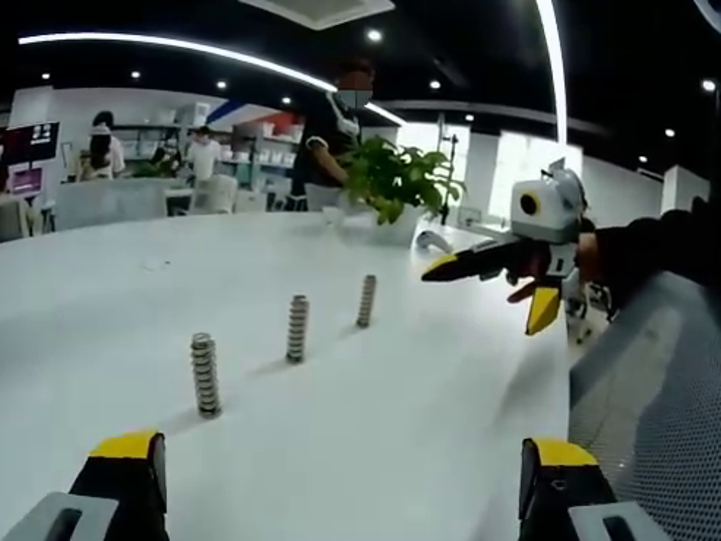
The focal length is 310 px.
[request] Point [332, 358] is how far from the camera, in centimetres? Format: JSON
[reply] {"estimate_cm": 27.0}
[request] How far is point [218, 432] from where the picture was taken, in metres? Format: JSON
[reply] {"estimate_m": 0.159}
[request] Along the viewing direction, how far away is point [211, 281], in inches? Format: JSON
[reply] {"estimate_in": 16.4}
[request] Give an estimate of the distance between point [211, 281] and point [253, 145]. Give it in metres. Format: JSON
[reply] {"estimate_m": 3.784}
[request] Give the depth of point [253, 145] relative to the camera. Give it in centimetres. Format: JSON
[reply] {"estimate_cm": 362.3}
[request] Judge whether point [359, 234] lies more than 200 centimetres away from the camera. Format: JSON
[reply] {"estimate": false}
